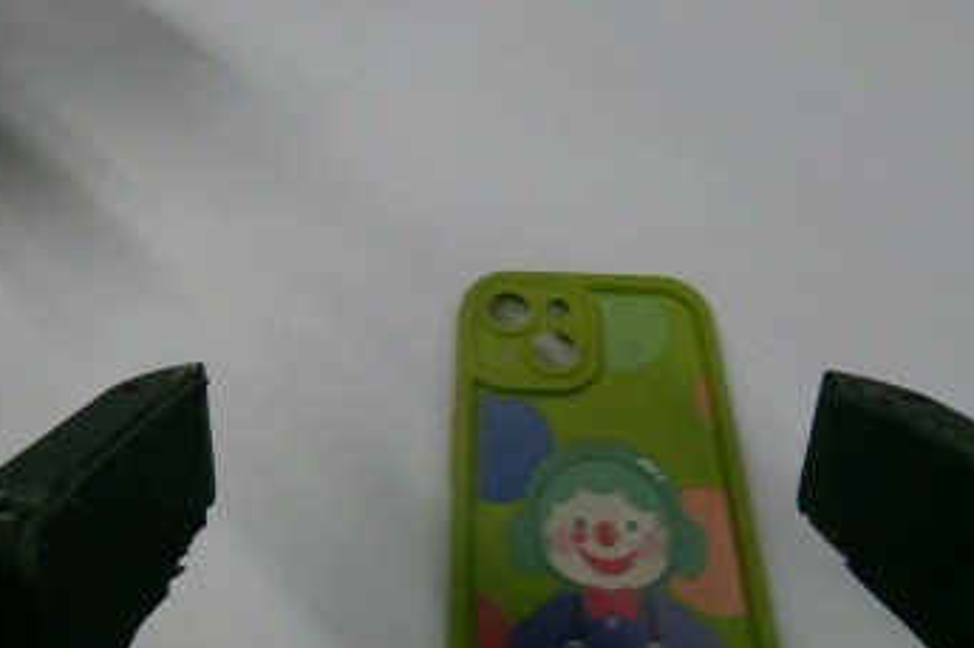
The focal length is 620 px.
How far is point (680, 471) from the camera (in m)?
0.16
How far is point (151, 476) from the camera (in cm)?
7.1
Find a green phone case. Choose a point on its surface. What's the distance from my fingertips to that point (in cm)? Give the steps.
Where the fingertips would meet: pixel (492, 375), depth ≈ 11.2 cm
Green phone case: pixel (610, 584), depth ≈ 14.3 cm
Ahead = object depth − fingertip depth = 14.3 − 11.2 = 3.1 cm
Right of the fingertips ≈ 3.0 cm
Down from the fingertips ≈ 5.1 cm
Straight-line distance = √(ahead² + right² + down²) = √(3.1² + 3.0² + 5.1²) = 6.7 cm
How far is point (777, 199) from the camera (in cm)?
21.6
